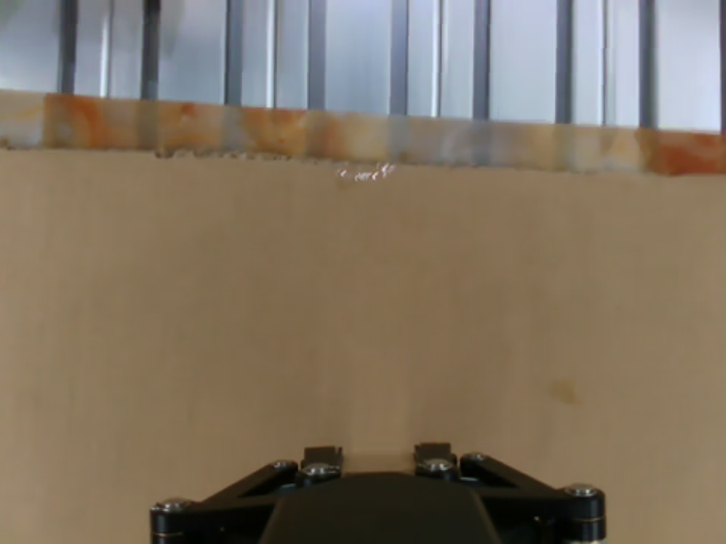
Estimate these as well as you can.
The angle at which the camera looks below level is 84 deg.
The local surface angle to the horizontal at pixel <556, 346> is 0 deg.
